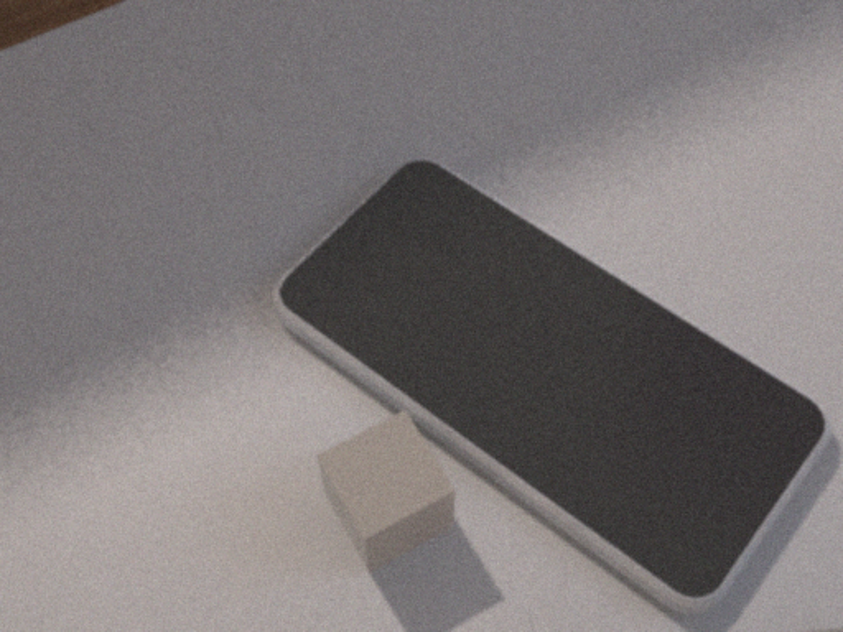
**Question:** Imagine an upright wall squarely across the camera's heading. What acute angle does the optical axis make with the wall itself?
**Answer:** 31°

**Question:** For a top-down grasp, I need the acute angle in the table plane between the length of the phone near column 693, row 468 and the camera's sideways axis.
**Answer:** 39°

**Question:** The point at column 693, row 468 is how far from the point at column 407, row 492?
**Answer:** 0.08m

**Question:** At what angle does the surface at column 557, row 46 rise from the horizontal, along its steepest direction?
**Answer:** 0°

